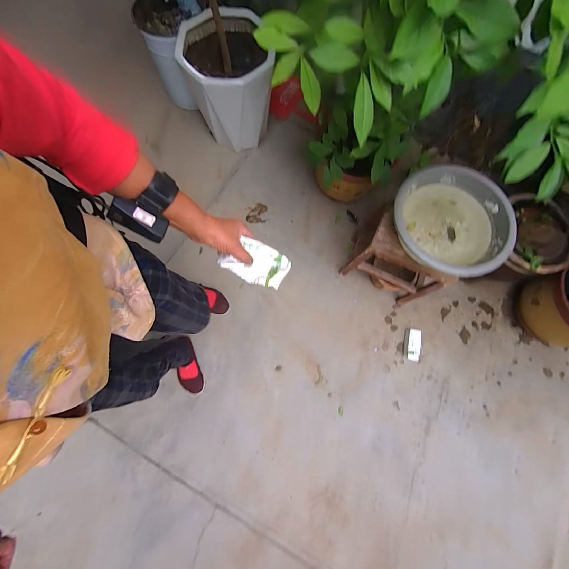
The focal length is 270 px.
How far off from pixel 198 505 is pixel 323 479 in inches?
18.49

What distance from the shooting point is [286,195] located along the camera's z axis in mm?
1333

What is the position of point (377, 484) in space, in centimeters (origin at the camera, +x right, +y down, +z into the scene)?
(35.3, 76.1, 104.1)

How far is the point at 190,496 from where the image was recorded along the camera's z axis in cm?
101.8

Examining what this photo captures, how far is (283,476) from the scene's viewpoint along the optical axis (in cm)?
102.9

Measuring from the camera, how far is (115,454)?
102.0cm

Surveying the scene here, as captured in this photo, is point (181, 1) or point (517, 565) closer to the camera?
point (517, 565)

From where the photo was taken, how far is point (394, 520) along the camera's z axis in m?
1.019

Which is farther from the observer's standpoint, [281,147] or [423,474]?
[281,147]

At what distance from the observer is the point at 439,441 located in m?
1.095

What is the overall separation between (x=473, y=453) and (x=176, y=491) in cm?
116.3

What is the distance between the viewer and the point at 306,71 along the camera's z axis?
17.26 inches

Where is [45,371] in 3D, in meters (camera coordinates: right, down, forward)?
(-0.174, 0.063, 0.199)

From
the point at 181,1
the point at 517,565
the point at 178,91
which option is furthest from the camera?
the point at 178,91

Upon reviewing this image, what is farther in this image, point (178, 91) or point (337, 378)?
point (178, 91)

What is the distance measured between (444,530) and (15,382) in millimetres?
1390

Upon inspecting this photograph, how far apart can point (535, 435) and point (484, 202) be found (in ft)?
3.241

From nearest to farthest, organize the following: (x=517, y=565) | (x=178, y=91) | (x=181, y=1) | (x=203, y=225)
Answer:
(x=203, y=225), (x=517, y=565), (x=181, y=1), (x=178, y=91)

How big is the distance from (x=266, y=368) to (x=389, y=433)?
0.550m

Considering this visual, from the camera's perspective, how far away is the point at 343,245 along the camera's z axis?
1.289m

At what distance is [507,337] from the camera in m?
1.178

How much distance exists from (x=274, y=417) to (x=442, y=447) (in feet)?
2.239

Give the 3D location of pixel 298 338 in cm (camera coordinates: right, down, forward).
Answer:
(6.0, 23.3, 117.8)
